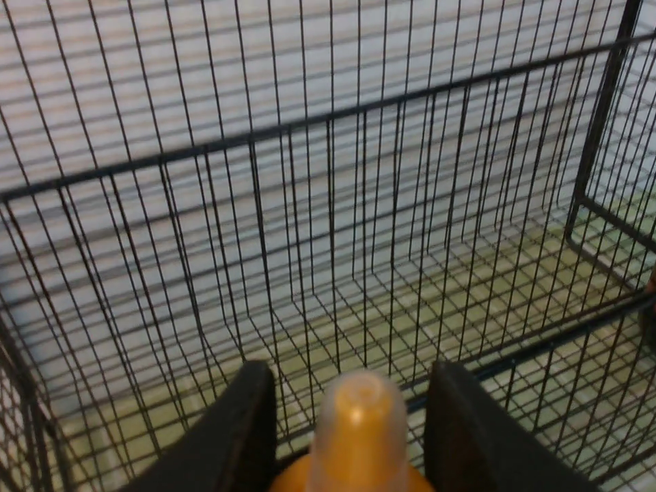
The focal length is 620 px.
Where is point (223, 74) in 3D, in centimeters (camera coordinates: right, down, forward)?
(-4.6, -7.4, 27.1)

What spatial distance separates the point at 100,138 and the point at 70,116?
0.047 feet

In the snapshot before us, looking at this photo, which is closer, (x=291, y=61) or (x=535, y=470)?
(x=535, y=470)

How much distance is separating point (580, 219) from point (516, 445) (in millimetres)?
429

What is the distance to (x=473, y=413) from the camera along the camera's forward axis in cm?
9.2

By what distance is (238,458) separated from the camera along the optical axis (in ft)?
0.272

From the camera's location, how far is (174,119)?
270mm

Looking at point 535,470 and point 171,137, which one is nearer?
point 535,470

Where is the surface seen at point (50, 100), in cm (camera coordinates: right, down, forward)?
(-10.7, -5.6, 24.3)

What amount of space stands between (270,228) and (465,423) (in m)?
0.259

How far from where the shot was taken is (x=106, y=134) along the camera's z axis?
0.258m

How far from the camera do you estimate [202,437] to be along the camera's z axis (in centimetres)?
8.6

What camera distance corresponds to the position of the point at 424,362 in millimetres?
366

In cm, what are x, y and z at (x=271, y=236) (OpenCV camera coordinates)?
(-3.2, -0.6, 34.6)

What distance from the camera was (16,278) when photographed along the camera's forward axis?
10.95 inches

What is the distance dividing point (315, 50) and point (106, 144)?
103 mm

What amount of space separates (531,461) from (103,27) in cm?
22.1

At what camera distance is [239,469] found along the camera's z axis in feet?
0.274

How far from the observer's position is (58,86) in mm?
241

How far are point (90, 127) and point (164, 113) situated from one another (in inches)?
1.19
